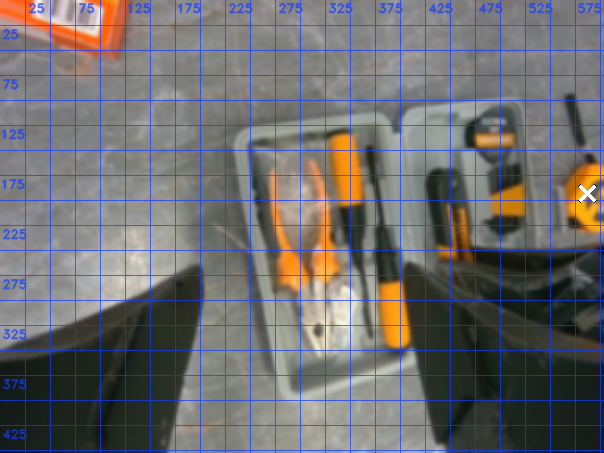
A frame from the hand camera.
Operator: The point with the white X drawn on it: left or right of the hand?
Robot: right
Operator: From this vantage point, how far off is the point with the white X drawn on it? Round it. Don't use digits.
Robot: fourteen inches
